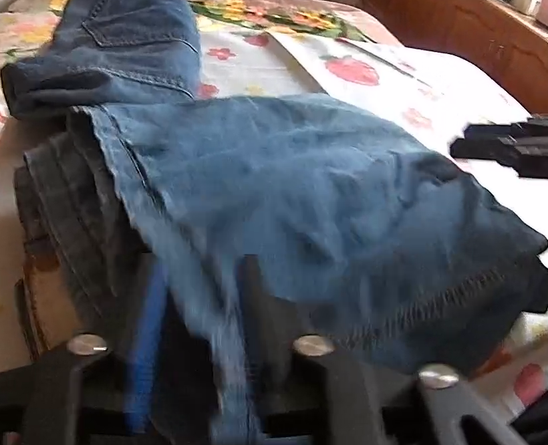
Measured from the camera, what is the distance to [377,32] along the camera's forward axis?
1.43 meters

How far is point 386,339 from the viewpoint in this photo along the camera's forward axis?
0.18m

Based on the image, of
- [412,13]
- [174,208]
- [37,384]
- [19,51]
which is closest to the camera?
[37,384]

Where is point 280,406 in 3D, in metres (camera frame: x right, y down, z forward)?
(0.002, 0.034, 0.072)

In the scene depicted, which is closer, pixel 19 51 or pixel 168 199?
pixel 168 199

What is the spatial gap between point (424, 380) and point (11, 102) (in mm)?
319

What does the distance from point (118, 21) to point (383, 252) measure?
0.34m

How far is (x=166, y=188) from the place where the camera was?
0.17 meters

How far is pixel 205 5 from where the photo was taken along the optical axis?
49.74 inches

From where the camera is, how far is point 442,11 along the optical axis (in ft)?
5.44

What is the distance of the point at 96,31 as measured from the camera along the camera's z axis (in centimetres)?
34.6

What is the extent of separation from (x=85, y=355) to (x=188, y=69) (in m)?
0.29

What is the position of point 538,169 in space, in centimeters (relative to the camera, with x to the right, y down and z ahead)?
(17.9, -2.8, 23.3)

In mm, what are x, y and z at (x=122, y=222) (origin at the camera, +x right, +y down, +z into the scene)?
(-61, 1, 160)

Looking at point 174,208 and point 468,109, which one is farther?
point 468,109

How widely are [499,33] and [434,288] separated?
5.581 ft

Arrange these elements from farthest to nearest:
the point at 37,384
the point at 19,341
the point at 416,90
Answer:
the point at 416,90
the point at 19,341
the point at 37,384

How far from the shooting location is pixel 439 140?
400 mm

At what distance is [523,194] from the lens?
39.4cm

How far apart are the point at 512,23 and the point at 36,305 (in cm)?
180.3

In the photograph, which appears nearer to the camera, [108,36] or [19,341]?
[19,341]

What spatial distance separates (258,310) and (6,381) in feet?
0.19

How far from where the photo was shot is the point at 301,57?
0.47m
